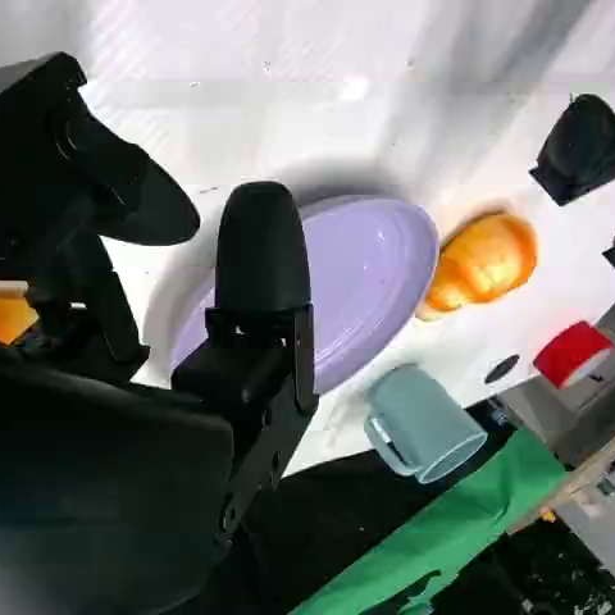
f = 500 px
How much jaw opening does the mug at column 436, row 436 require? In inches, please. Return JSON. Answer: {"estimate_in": 4.3}
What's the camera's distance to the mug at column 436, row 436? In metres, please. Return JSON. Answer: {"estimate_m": 0.444}
